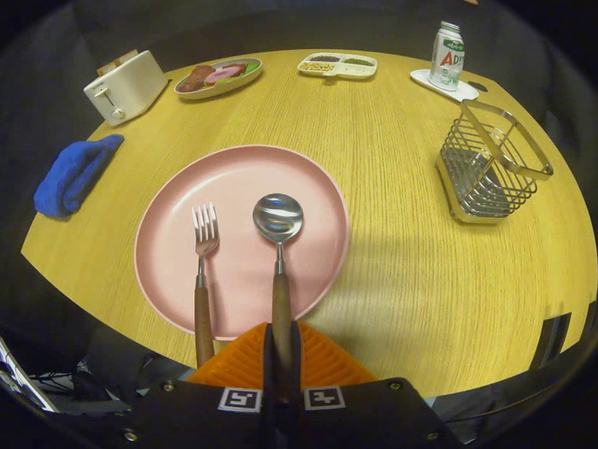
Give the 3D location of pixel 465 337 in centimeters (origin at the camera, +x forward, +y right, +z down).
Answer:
(15.0, 14.9, 11.0)

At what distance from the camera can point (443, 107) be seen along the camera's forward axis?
0.31m

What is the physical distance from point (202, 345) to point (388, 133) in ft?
1.06

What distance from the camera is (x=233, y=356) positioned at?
95mm

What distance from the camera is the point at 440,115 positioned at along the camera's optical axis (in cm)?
29.6

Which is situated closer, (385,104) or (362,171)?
(362,171)

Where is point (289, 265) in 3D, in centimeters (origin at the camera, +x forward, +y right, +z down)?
(19.5, -0.7, 3.9)

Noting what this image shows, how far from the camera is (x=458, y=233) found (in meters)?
0.20

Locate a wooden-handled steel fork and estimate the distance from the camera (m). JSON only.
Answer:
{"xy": [204, 315], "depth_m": 0.148}

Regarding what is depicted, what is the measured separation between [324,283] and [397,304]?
0.217ft

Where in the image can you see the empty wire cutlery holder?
(491, 170)

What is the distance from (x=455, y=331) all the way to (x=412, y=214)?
13.2 centimetres

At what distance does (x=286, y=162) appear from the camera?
0.23 m

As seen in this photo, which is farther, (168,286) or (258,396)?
(168,286)

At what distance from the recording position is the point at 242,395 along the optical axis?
0.06 m

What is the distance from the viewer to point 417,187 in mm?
231

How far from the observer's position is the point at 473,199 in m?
0.18

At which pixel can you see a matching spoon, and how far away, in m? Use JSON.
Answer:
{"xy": [278, 251], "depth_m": 0.186}

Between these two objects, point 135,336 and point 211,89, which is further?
point 211,89

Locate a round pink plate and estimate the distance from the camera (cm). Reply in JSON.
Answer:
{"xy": [315, 177], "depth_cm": 21.8}

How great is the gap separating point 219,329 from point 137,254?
4.36 inches
